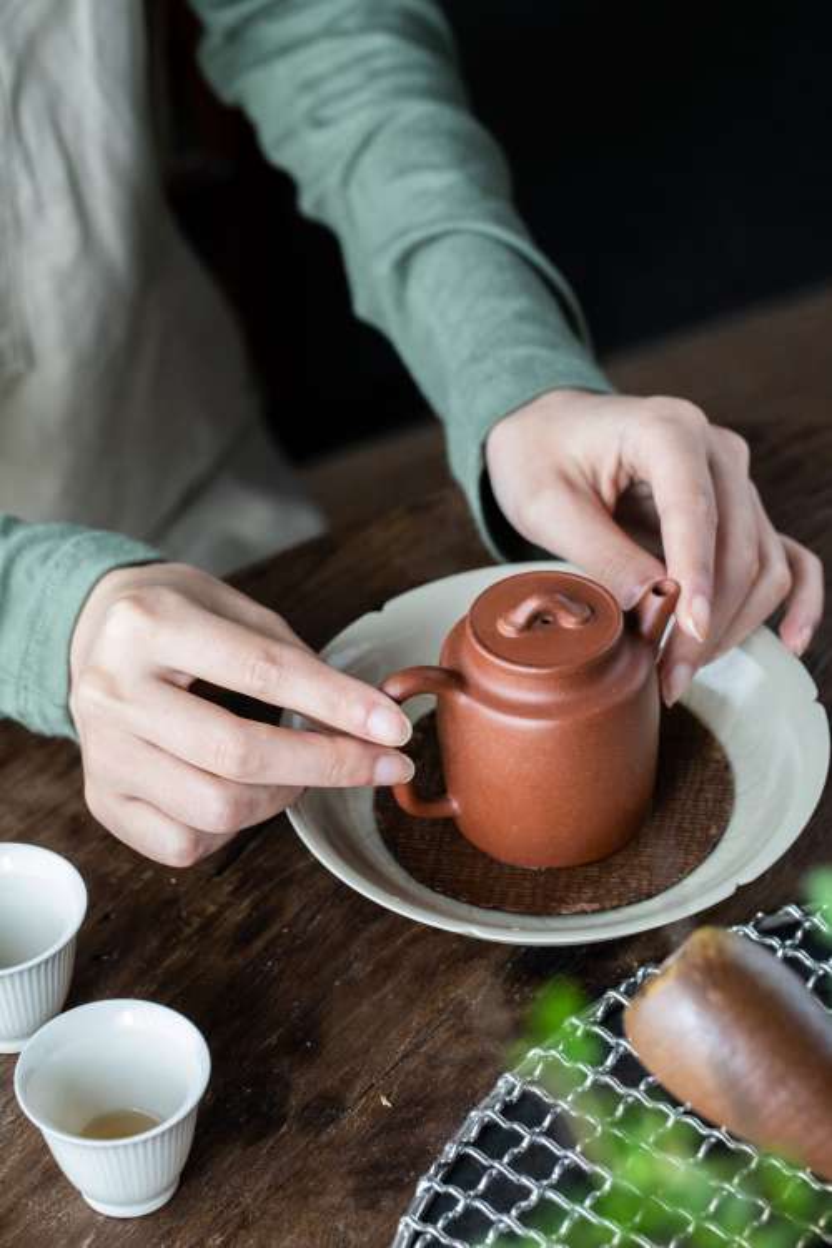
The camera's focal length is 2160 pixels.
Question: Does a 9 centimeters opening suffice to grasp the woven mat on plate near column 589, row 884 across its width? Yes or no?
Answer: No

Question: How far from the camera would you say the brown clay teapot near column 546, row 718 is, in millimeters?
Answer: Approximately 762 millimeters.

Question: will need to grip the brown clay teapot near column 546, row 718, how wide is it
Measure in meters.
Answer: About 0.104 meters.

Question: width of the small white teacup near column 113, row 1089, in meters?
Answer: About 0.071 meters across.

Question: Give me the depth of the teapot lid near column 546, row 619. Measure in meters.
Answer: 0.777 meters, roughly.

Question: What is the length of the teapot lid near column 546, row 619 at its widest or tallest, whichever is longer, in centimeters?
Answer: I'd say 5.5 centimeters.

